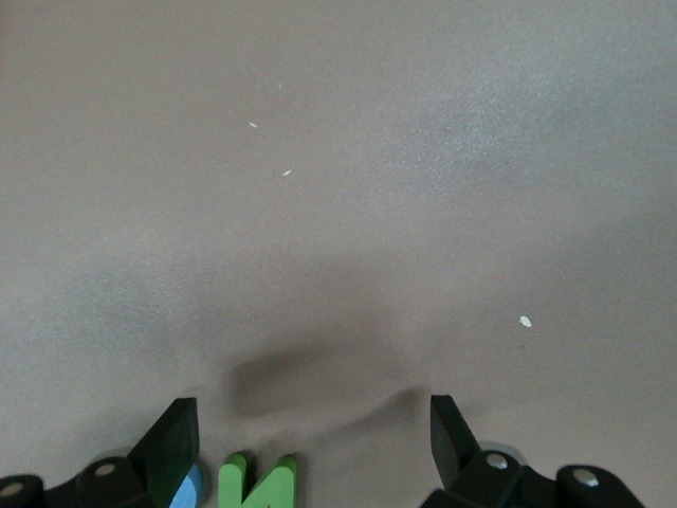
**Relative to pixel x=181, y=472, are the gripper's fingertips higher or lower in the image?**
In the image, the gripper's fingertips appear higher than pixel x=181, y=472.

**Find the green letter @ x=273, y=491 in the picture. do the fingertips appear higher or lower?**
In the picture, the fingertips appear higher than the green letter @ x=273, y=491.

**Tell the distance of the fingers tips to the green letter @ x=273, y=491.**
About 0.036 meters straight-line.

